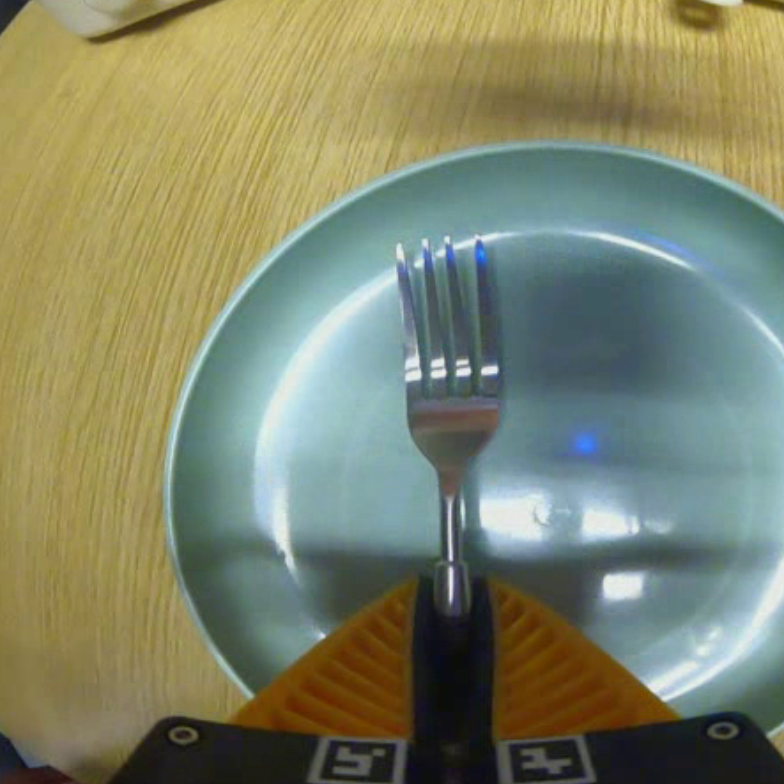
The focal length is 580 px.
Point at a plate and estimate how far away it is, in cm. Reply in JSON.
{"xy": [696, 485], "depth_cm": 15.5}
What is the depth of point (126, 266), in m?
0.203
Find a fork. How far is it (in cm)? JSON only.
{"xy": [452, 344], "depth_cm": 16.5}
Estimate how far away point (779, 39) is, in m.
0.184
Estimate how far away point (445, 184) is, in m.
0.159
